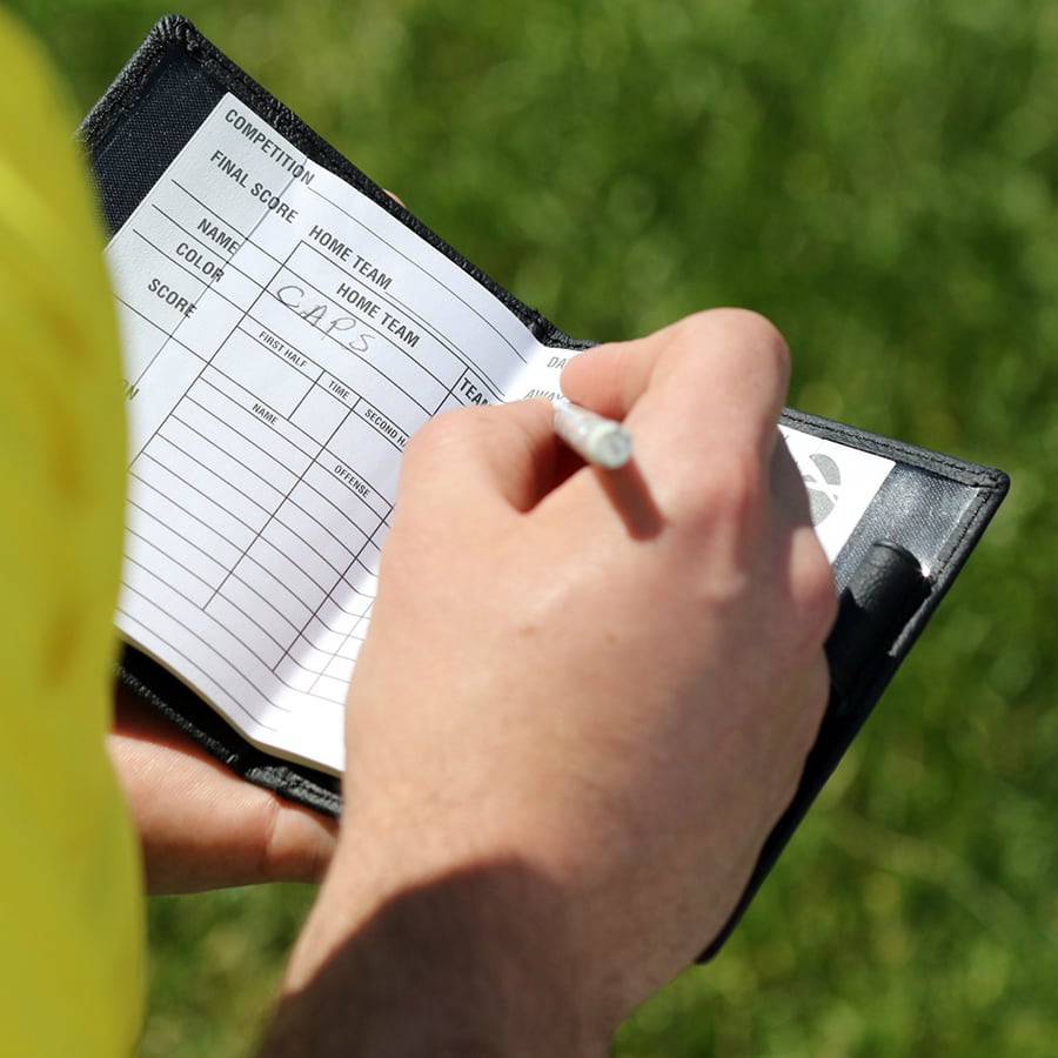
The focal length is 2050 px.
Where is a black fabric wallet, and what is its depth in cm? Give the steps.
Position in the image: (869, 558)
Opposite edges: (86, 142), (904, 650)
Size in the image = sqrt((904 - 86)^2 + (650 - 142)^2) = 963 px
True size ≈ 18.5 cm
Distance from the camera = focal length * true size / size in the image = 2050 * 18.5 / 963 = 39.4 cm
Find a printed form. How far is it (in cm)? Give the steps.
Position in the image: (294, 419)
Opposite edges: (276, 748), (306, 160)
Size in the image = sqrt((306 - 276)^2 + (748 - 160)^2) = 589 px
True size ≈ 11.5 cm
Distance from the camera = focal length * true size / size in the image = 2050 * 11.5 / 589 = 40.0 cm
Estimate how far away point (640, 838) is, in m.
0.330
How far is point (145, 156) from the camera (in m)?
0.408
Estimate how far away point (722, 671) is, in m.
0.330
